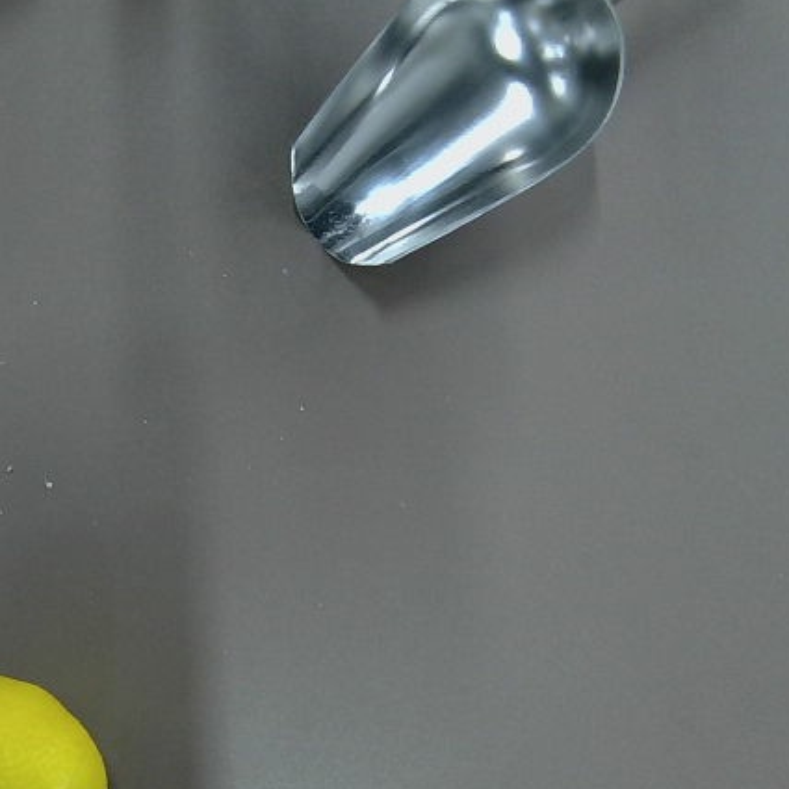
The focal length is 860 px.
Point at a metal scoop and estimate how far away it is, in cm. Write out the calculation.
Pixel: (459, 114)
Endpoints: (391, 19), (559, 169)
Size in pixels = sqrt((559 - 391)^2 + (169 - 19)^2) = 225 px
Physical size: about 9.5 cm
Distance from the camera = focal length * physical size / size in pixels = 860 * 9.5 / 225 = 36.3 cm
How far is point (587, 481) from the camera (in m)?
0.374
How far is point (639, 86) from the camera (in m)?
0.387
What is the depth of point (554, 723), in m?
0.367
